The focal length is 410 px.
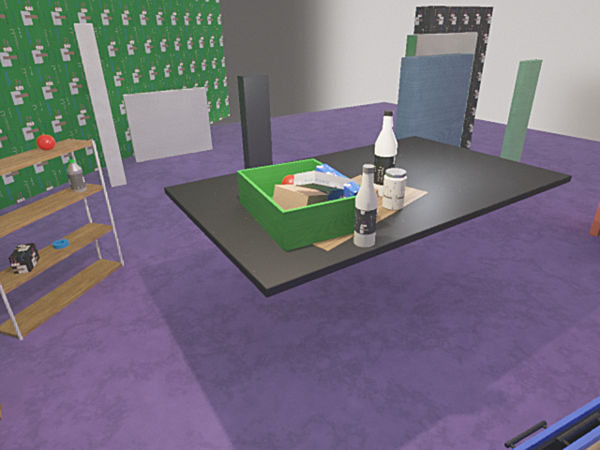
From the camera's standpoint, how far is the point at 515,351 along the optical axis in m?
1.695

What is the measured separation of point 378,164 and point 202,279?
1220 millimetres

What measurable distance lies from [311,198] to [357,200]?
0.519ft

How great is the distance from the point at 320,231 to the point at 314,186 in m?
0.135

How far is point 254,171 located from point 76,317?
121.0 centimetres

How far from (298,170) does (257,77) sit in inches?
43.72

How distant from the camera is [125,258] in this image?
7.998 feet

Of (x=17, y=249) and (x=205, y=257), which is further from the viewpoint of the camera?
(x=205, y=257)

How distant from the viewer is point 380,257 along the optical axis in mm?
2398

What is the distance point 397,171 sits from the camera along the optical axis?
4.456 feet

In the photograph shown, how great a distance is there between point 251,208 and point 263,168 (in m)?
0.181

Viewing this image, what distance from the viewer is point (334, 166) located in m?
1.839

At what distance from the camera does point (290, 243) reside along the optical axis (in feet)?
3.769

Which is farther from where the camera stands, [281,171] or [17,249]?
[17,249]

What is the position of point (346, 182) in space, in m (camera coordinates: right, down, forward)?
(0.140, -0.128, 1.228)

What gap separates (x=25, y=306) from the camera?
2.029m

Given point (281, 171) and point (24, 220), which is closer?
point (281, 171)

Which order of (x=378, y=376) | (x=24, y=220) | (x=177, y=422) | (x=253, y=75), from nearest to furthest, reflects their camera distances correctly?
(x=177, y=422), (x=378, y=376), (x=24, y=220), (x=253, y=75)

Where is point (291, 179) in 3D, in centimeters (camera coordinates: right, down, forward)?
(-3.0, -15.4, 138.5)

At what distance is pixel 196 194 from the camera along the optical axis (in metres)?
1.555

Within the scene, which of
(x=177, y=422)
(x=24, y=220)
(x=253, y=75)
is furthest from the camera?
(x=253, y=75)

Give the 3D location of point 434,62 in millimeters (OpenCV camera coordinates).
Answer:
(816, -987, 2474)

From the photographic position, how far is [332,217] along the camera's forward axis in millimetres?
1179
